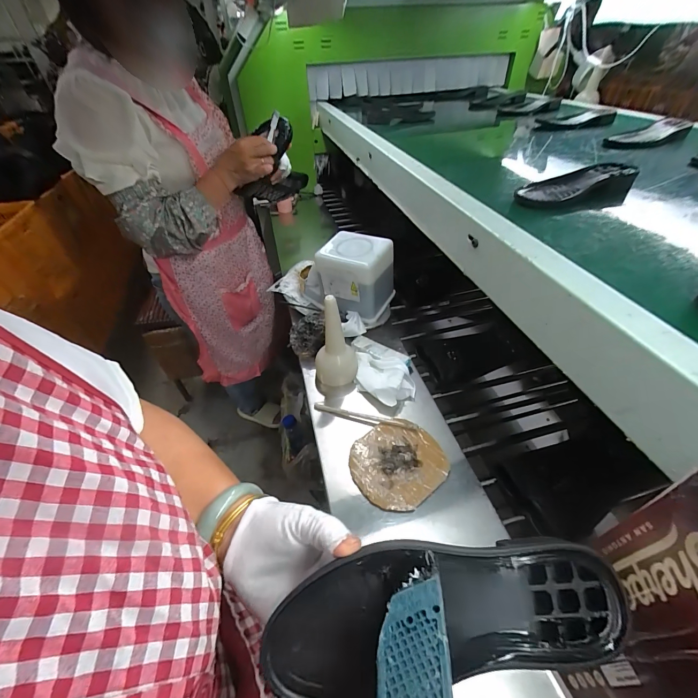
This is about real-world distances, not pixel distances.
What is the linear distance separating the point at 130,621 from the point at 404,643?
0.15 metres

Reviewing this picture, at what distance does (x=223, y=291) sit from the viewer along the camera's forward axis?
917 mm

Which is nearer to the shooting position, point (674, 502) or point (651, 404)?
point (674, 502)

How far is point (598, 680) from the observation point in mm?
308

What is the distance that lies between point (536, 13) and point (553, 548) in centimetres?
218.1

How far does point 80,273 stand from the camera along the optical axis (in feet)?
6.05

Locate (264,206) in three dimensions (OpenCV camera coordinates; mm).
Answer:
(-359, -601, 1379)

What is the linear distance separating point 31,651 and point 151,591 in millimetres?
50

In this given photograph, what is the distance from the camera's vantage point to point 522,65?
178.2cm

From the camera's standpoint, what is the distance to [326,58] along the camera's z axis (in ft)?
4.54

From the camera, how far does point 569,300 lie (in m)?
0.31

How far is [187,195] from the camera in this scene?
676 mm

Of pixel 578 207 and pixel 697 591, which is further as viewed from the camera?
pixel 578 207

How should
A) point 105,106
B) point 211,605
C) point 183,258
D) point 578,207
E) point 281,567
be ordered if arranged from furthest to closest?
point 183,258 > point 105,106 > point 578,207 > point 281,567 > point 211,605

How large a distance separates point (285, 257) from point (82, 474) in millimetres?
1789

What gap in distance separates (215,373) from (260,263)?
0.40m

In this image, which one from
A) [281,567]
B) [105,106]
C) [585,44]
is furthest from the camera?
[585,44]

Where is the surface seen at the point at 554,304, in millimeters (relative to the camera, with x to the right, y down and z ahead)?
(212, -45, 335)

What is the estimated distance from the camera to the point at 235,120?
4.498 ft

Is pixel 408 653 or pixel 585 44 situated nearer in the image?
pixel 408 653

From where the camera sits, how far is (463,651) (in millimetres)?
191

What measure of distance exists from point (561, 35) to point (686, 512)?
82.58 inches

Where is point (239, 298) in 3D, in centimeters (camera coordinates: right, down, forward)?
(-31.9, -14.7, 95.1)
